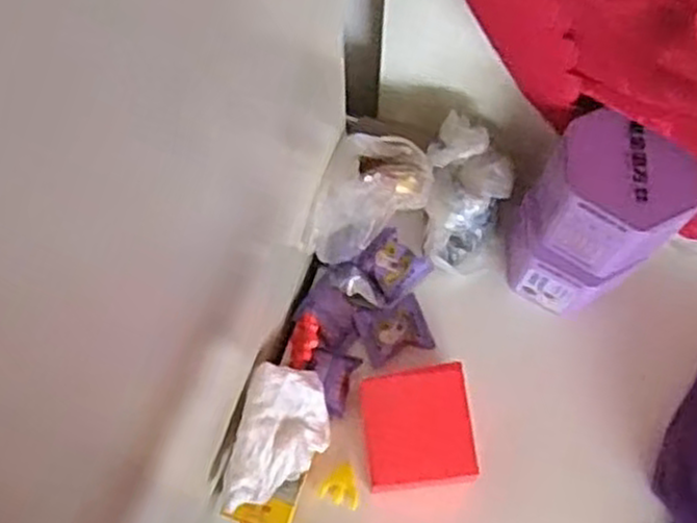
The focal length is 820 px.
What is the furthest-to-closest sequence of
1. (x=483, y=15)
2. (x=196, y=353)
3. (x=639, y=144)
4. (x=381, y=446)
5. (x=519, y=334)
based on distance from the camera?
(x=519, y=334)
(x=381, y=446)
(x=639, y=144)
(x=483, y=15)
(x=196, y=353)

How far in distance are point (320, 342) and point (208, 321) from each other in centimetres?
23.5

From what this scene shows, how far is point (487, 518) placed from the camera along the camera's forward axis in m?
0.704

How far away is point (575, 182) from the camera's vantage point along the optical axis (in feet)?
1.904

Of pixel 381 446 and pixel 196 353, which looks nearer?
pixel 196 353

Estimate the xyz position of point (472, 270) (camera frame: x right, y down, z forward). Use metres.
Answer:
(0.112, 0.008, 0.737)

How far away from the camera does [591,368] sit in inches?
28.33

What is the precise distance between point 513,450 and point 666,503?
0.130m

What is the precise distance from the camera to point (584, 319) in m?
0.723

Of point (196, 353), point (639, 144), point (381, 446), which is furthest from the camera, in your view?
point (381, 446)

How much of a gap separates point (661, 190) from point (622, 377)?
20.7cm

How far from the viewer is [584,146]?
0.589m

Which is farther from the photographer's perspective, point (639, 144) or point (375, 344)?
point (375, 344)

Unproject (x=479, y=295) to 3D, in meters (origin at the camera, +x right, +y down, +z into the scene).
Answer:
(0.118, 0.030, 0.736)

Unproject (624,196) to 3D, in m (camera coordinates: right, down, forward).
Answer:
(0.196, -0.046, 0.577)

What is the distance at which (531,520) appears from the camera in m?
0.702

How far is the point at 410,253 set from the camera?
2.424 feet

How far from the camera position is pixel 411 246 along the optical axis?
2.422 feet

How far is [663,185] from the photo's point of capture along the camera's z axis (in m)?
0.574

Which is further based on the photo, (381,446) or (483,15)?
(381,446)

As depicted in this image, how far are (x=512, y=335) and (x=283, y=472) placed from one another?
0.238 meters

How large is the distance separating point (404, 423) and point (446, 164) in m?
0.216

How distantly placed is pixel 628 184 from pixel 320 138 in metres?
0.225
